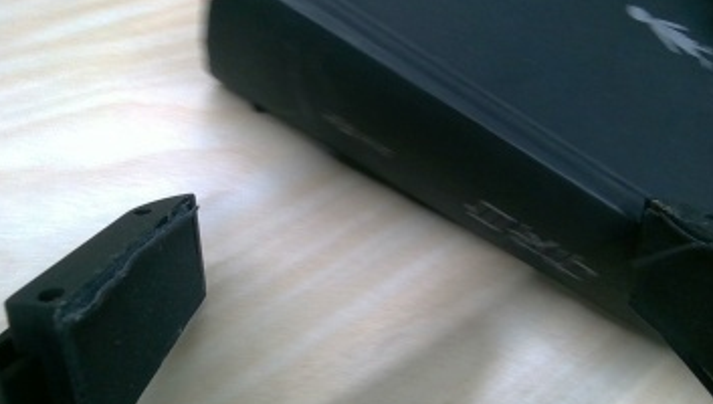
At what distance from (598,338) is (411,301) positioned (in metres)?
0.057

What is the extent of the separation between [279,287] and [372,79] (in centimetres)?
5.5

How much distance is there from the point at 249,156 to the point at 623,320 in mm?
110

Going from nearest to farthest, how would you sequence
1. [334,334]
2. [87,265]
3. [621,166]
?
[87,265]
[621,166]
[334,334]

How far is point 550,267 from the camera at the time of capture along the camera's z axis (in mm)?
101

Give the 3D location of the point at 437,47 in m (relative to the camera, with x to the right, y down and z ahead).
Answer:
(0.016, -0.031, 0.086)

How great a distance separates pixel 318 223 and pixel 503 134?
5.5 centimetres

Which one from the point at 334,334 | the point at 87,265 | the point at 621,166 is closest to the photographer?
the point at 87,265

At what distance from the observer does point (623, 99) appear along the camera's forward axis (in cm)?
9.2

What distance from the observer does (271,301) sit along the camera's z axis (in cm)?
10.6

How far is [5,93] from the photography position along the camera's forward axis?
4.36 inches

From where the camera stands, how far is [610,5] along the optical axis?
0.349 feet

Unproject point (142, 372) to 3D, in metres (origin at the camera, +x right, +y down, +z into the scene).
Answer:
(-0.035, 0.028, 0.073)

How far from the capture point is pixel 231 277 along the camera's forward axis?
10.6 centimetres

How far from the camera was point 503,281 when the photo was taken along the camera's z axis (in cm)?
12.2

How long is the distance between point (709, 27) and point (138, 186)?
6.13 inches

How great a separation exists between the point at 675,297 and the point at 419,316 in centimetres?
5.7

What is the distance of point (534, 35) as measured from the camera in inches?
3.72

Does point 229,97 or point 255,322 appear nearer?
point 255,322

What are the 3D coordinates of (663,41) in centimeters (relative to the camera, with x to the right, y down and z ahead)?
(7.6, -4.0, 10.4)

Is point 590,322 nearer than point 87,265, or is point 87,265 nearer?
point 87,265

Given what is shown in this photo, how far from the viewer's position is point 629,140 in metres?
0.088

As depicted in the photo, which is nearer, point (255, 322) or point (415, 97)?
point (415, 97)
